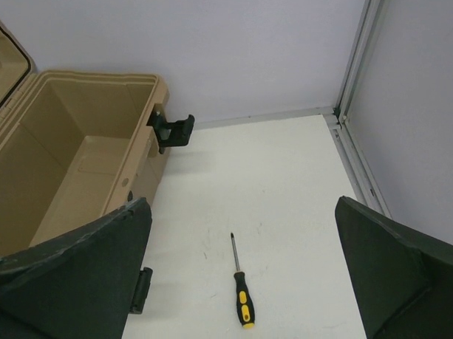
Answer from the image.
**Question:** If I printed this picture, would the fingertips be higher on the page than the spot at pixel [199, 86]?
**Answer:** No.

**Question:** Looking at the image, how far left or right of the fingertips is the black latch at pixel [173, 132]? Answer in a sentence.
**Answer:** The side-to-side move that centers the gripper on the black latch at pixel [173, 132] is 120 mm to the left.

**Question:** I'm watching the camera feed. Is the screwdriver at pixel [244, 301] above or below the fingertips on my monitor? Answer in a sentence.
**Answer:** The screwdriver at pixel [244, 301] appears below the fingertips in the frame.

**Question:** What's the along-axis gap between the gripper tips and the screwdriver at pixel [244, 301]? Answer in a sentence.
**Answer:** Along the gripper's pointing direction, the screwdriver at pixel [244, 301] lies ahead of the fingertips by 64 mm.

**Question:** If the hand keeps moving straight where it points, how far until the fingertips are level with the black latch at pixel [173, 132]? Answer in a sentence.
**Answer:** In the pointing direction, the distance still to close between the jaws and the black latch at pixel [173, 132] is 297 mm.

